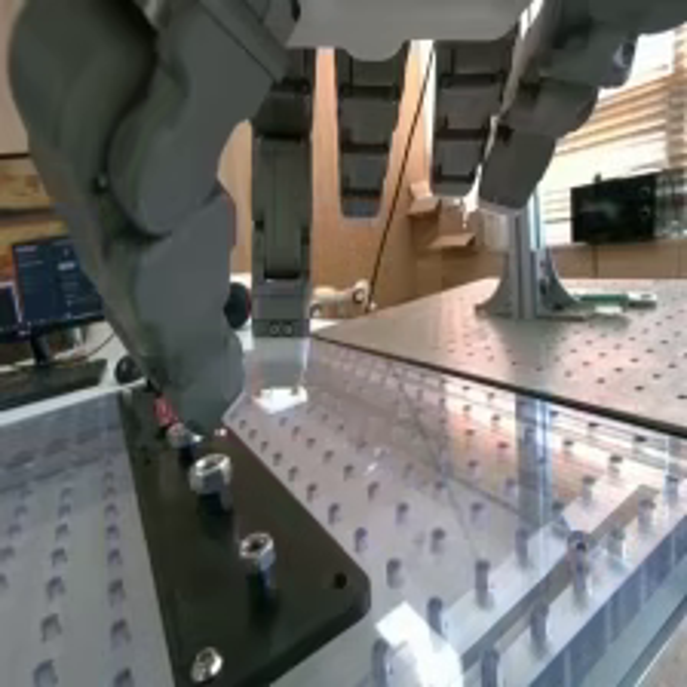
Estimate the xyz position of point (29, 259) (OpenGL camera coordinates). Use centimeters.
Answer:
(-72.9, 14.3, -95.2)

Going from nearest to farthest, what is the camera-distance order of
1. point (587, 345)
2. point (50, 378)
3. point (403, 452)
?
1. point (403, 452)
2. point (587, 345)
3. point (50, 378)

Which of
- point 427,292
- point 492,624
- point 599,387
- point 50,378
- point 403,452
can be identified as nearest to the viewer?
point 492,624

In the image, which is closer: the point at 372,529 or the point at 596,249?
the point at 372,529

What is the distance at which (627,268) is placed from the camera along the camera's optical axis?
7.099ft

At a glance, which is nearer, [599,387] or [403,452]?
[403,452]

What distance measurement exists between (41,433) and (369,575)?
37.7cm

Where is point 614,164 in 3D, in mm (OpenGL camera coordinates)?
(1483, 745, -2314)

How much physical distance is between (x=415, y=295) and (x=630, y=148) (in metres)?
1.68

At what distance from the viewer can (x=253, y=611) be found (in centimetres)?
14.9

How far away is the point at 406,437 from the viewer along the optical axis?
0.27 meters

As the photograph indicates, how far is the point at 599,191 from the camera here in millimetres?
2198

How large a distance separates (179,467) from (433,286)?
3229 mm

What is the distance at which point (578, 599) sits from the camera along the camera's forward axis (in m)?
0.14

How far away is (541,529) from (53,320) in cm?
110.5

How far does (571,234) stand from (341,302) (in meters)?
1.43

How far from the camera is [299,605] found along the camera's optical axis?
5.81 inches

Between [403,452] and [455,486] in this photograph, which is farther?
[403,452]

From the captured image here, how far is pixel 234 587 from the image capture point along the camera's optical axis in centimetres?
16.1

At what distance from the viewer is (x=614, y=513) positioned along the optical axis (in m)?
0.17

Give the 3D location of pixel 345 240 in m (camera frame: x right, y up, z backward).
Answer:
(-0.022, 0.570, -3.144)

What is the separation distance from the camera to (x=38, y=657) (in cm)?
15.6

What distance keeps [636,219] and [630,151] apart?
376 millimetres
